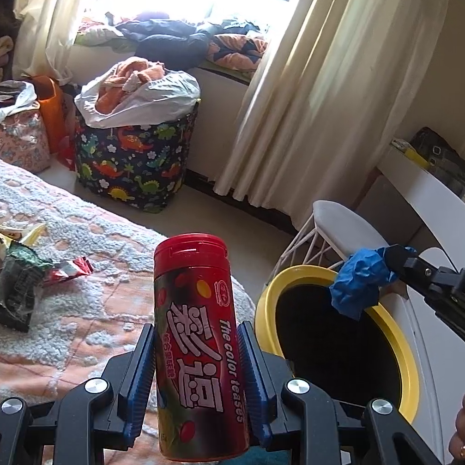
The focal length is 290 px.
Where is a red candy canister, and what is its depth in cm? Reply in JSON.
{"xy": [196, 342], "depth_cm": 9.4}
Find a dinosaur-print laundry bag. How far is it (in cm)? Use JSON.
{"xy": [134, 157], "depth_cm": 104.6}
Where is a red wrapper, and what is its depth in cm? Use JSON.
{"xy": [72, 270], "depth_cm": 26.2}
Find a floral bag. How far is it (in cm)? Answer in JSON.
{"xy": [19, 134], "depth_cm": 100.6}
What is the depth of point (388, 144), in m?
1.001
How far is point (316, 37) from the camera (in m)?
0.801
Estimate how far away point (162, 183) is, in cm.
118.5
